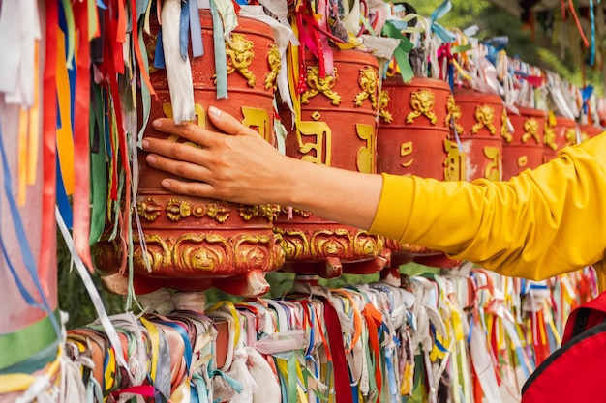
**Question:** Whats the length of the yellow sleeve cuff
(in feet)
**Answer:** Approximately 0.3 ft

